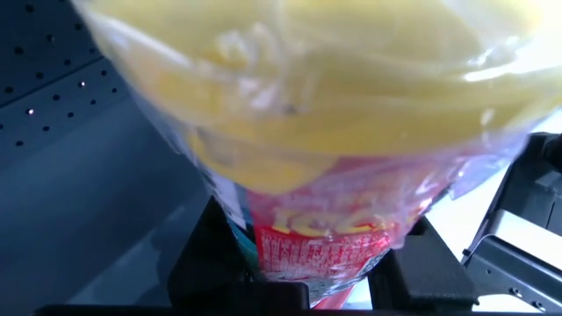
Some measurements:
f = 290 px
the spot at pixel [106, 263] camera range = 223 millimetres.
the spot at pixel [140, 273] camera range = 222 millimetres.
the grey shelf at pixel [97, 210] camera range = 247 millimetres.
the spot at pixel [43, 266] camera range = 218 millimetres.
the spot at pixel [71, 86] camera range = 268 millimetres.
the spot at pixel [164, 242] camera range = 237 millimetres.
